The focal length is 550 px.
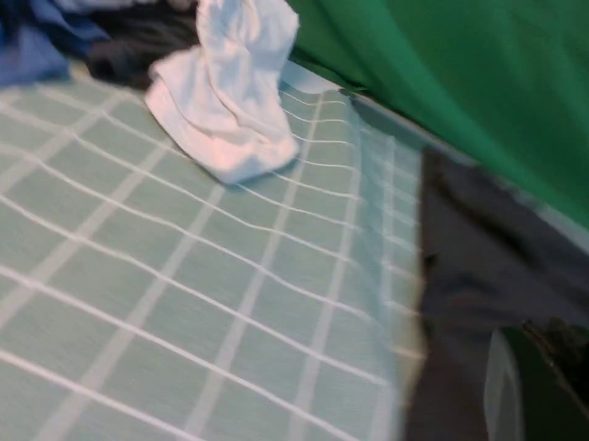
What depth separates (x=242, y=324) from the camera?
0.291m

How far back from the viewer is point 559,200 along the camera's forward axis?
0.698m

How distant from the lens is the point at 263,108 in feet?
1.533

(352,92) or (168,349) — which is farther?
(352,92)

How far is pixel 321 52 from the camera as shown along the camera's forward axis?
2.137 feet

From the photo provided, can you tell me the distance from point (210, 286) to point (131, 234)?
50 mm

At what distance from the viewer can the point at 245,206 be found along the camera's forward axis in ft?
1.226

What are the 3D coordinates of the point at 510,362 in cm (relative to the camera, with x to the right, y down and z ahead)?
(3.9, 2.6, 9.8)

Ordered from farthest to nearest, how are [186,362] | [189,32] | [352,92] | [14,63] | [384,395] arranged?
[352,92] → [189,32] → [14,63] → [384,395] → [186,362]

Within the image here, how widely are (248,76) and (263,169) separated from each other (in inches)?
3.94

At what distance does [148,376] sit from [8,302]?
6.5 centimetres

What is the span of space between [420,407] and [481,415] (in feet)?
0.141

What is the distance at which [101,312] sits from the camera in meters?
0.255

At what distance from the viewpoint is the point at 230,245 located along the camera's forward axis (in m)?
0.335

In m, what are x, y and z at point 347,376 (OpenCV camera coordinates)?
(0.029, 0.086, 0.301)

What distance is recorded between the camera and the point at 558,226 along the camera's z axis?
64.7 centimetres

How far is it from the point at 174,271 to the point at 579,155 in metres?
0.573

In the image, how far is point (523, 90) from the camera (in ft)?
2.115

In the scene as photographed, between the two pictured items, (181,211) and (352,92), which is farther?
(352,92)

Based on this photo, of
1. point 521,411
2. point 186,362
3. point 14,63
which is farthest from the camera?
point 14,63

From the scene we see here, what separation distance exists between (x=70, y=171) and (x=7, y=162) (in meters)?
0.031

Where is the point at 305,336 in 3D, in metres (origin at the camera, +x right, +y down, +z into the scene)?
(0.006, 0.065, 0.308)
